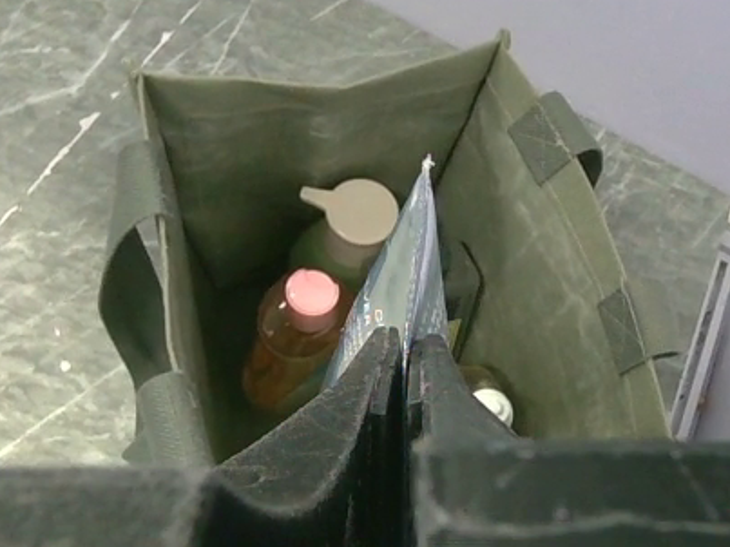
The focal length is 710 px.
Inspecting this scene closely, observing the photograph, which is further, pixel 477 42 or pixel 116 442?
pixel 477 42

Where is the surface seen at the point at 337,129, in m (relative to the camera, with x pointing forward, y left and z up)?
(0.416, 0.015, 0.084)

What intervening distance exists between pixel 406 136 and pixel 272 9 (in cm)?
37.8

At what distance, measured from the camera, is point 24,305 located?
0.600 metres

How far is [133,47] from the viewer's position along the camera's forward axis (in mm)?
710

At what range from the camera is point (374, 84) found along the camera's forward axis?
371mm

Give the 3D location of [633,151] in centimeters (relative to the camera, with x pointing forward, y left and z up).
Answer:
(74.9, -29.2, 13.3)

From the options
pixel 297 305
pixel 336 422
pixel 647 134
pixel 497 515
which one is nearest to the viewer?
pixel 497 515

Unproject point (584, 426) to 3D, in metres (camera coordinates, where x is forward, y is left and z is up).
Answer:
(0.387, -0.122, -0.085)

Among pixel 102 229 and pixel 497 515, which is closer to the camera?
pixel 497 515

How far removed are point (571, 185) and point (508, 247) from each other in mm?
78

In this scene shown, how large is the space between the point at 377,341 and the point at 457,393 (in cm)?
3.3

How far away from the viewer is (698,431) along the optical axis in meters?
0.661

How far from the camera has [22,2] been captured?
28.06 inches

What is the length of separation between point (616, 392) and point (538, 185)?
11.8 centimetres

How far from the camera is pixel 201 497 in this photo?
3.7cm

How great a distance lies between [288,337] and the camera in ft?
1.442

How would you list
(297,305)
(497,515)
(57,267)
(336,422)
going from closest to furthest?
(497,515) → (336,422) → (297,305) → (57,267)

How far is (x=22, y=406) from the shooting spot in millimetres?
570

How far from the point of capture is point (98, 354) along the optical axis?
0.593 meters

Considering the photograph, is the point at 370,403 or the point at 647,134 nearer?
the point at 370,403

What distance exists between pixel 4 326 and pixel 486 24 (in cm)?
52.6

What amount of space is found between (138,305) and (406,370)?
29.9cm
